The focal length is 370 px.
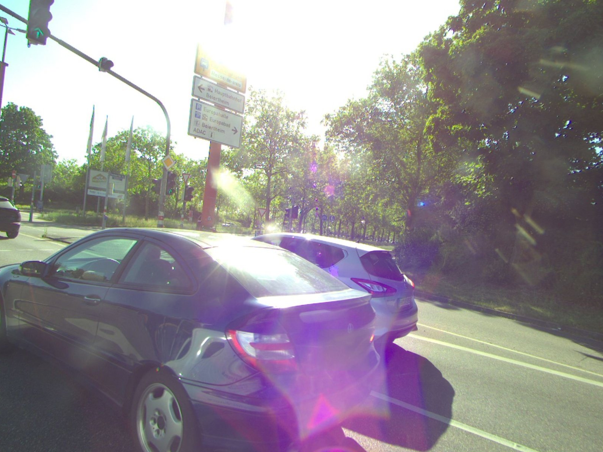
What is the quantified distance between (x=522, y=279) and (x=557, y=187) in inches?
154

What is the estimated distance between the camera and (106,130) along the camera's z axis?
37.2m

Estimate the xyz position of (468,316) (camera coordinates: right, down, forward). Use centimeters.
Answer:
(431, 226, 938)

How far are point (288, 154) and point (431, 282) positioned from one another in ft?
75.9

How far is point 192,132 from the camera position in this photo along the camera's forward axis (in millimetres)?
12274

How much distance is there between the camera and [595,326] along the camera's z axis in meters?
9.03

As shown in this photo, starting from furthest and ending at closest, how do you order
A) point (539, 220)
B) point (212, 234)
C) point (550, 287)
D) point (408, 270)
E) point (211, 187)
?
point (211, 187) → point (539, 220) → point (550, 287) → point (408, 270) → point (212, 234)

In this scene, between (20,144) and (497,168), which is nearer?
(497,168)

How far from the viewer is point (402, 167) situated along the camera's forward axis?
103 feet

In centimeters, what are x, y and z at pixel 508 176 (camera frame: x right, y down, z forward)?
(681, -157, 1200)

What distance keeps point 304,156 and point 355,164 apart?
24.0 feet

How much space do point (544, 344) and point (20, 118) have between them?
68788 mm

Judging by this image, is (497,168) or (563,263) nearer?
(497,168)

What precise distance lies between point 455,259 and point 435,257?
4.55 feet

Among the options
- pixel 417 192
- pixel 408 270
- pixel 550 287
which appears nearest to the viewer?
pixel 408 270

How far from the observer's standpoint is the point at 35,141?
55.7 m

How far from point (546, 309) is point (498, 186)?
405cm

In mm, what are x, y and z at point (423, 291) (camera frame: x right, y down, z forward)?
(1670, 861, 4987)

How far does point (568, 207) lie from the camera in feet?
48.2

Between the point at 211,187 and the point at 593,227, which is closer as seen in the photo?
the point at 593,227

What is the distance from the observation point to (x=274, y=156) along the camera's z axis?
37.5 m

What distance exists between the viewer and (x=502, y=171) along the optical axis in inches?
435

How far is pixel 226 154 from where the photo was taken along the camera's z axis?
36.4 m
